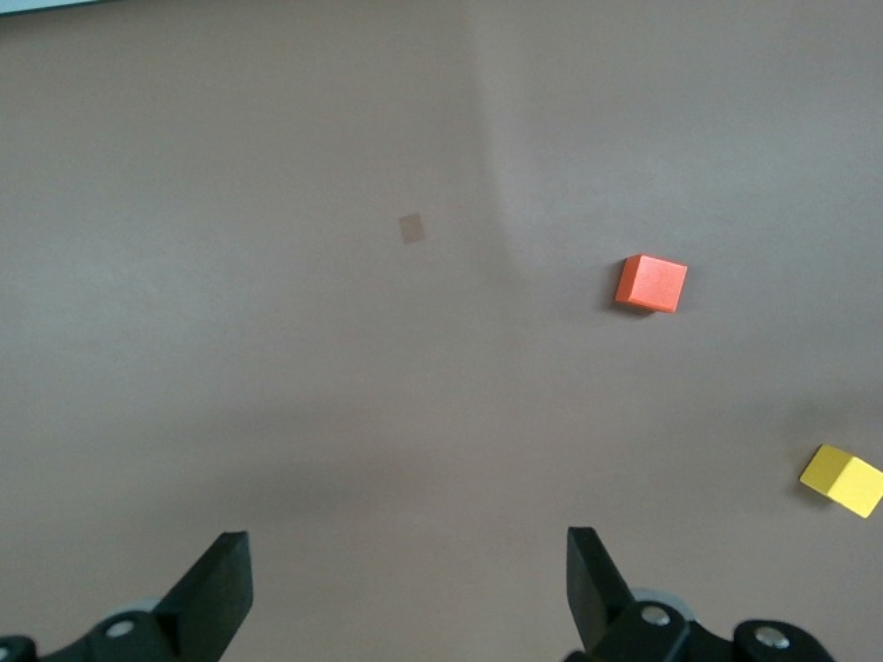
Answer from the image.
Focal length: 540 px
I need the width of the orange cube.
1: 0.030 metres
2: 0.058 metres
2
